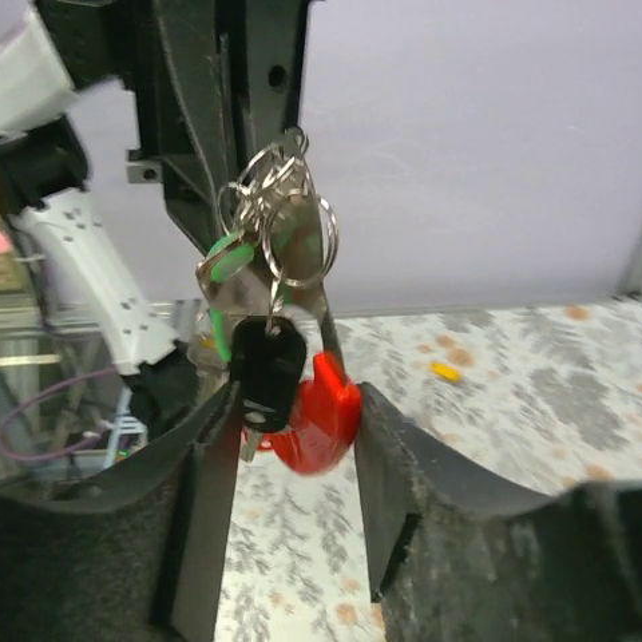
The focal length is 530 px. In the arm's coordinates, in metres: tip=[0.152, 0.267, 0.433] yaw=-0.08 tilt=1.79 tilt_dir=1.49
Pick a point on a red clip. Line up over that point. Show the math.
Red clip: pixel (320, 408)
Spot straight below the gripper: (297, 392)
Offset right in the picture ≈ 0.006 m
Offset up in the picture ≈ -0.012 m
Picture right, in the arm's axes = (cos(yaw), sin(yaw)) = (cos(-0.08), sin(-0.08)) = (0.997, -0.080)
Picture up, in the arm's axes = (-sin(yaw), cos(yaw)) = (0.080, 0.997)
Move = offset right × picture right + offset up × picture up = 0.006 × (0.997, -0.080) + (-0.012) × (0.080, 0.997) = (0.005, -0.012) m
Target = tip + move = (0.152, 0.267) + (0.005, -0.012) = (0.157, 0.255) m
Distance to move = √(0.005² + (-0.012)²) = 0.013 m
Lined up already (within 0.02 m)? 0.013 < 0.02, so yes
